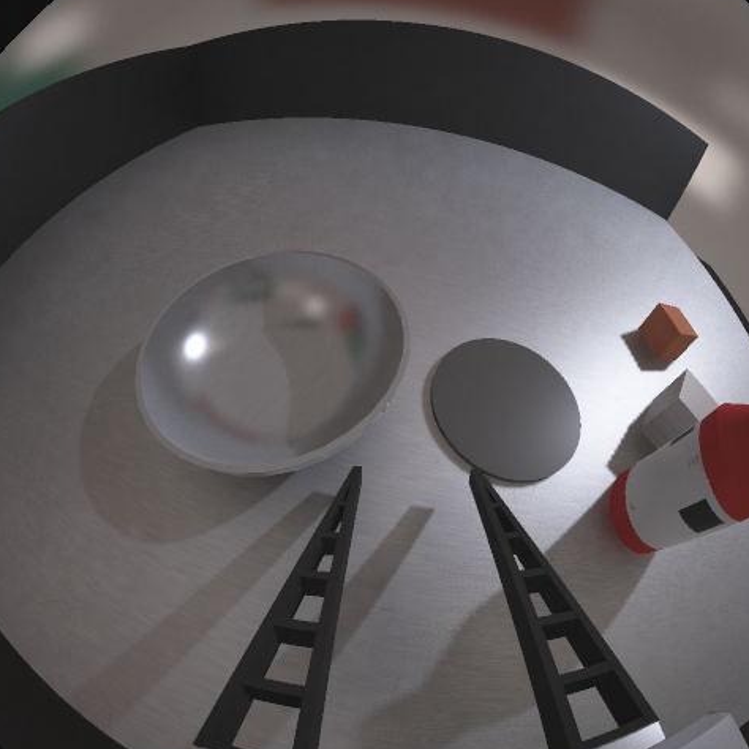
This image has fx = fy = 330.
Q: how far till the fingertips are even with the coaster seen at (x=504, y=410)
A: 0.044 m.
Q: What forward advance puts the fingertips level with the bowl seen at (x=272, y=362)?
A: 0.051 m.
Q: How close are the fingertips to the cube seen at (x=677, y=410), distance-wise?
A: 0.180 m.
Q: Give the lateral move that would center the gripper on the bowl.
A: Left 0.082 m.
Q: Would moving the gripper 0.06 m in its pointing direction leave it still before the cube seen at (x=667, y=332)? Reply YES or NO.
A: YES.
